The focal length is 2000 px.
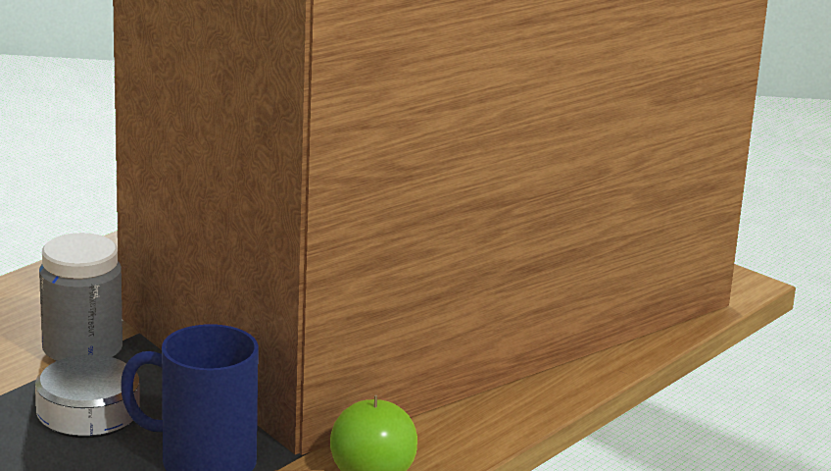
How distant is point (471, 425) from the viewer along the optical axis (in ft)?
5.515

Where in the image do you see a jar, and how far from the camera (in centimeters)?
[80, 296], 169.9 centimeters

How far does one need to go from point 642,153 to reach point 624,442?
4.062 feet

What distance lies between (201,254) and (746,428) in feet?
4.879

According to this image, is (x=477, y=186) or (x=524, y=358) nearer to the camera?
(x=477, y=186)

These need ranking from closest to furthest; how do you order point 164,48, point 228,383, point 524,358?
point 228,383 < point 164,48 < point 524,358

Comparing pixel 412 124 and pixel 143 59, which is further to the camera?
pixel 143 59

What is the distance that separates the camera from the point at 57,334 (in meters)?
1.719

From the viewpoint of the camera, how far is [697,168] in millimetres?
1795

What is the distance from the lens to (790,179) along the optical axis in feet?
12.564

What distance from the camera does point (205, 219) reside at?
1.651 m

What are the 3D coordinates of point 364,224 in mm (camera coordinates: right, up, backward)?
(-40, 9, -1569)

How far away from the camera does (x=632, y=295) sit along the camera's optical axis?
1805mm

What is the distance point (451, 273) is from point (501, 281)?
0.060 m

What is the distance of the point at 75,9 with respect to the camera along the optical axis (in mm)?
4192

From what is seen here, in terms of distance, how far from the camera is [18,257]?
3.370m

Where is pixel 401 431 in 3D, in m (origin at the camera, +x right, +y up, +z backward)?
(-0.011, -0.153, -1.564)

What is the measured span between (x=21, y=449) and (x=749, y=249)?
7.001ft
